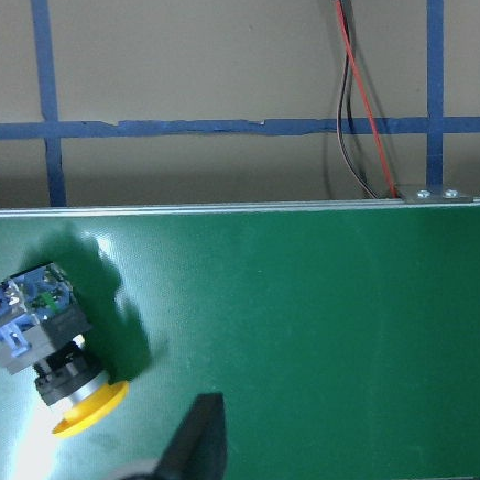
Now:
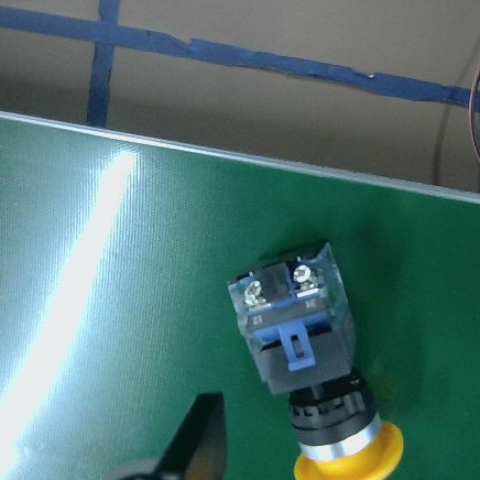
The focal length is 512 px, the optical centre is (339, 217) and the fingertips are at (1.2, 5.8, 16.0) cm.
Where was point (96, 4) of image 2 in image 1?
[39, 109]
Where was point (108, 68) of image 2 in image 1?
[58, 156]
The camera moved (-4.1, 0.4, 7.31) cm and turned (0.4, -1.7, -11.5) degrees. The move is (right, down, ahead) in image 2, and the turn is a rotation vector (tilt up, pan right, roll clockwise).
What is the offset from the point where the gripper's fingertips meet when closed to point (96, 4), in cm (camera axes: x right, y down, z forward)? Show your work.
Match in image 1: (39, 109)
Lens distortion: small
Without the rotation = (39, 109) rotated by (-0.4, 1.7, 11.5) degrees = (86, 59)
Shift in y = 59 - 4 = 55 px
Pixels from centre = 59 - 217 = -158 px
Depth = (focal length × move down - pixels from centre × move ahead) / shift = (512 × 0.4 - (-158) × 7.31) / 55 = (204.8 - (-1154.98)) / 55 = 1359.78 / 55 = 24.7 cm
Right of the camera = (x - centre x) × depth / focal length = (96 - 339) × 24.7 / 512 = -11.7 cm
Down from the camera = (y - centre y) × depth / focal length = (4 - 217) × 24.7 / 512 = -10.3 cm
Offset = (right, down, depth) - fingertips = (-11.7, -10.3, 24.7) - (1.2, 5.8, 16.0) = (-12.9, -16.1, 8.7) cm
Between the fingers? no
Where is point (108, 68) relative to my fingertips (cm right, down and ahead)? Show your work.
Match in image 1: (58, 156)
Lens distortion: small
Without the rotation = (58, 156) rotated by (-0.4, 1.7, 11.5) degrees = (95, 108)
Shift in y = 108 - 68 = 40 px
Pixels from centre = 108 - 217 = -109 px
Depth = (focal length × move down - pixels from centre × move ahead) / shift = (512 × 0.4 - (-109) × 7.31) / 40 = (204.8 - (-796.79)) / 40 = 1001.59 / 40 = 25.0 cm
Right of the camera = (x - centre x) × depth / focal length = (108 - 339) × 25.0 / 512 = -11.3 cm
Down from the camera = (y - centre y) × depth / focal length = (68 - 217) × 25.0 / 512 = -7.3 cm
Offset = (right, down, depth) - fingertips = (-11.3, -7.3, 25.0) - (1.2, 5.8, 16.0) = (-12.5, -13.1, 9.0) cm
Between the fingers? no
